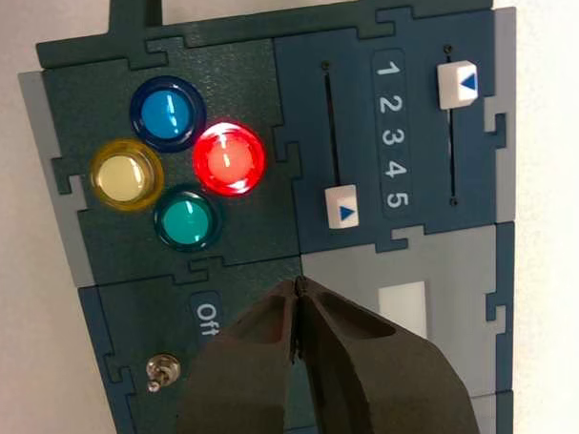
measured distance the point at column 3, row 261 to the point at column 284, row 220 (centimeters): 21.3
camera depth of the point at column 195, row 252 (centimeters): 19.4
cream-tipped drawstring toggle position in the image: not visible
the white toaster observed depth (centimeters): not visible
